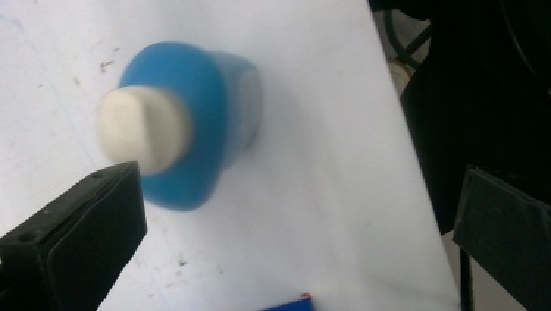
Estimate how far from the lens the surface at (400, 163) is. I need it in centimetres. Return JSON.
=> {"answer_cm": 30.3}
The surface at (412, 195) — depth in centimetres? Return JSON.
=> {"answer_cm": 31.0}
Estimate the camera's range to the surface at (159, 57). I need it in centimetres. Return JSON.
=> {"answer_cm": 12.9}
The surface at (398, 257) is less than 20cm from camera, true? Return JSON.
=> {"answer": false}
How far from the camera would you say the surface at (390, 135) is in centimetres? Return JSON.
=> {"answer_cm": 29.8}
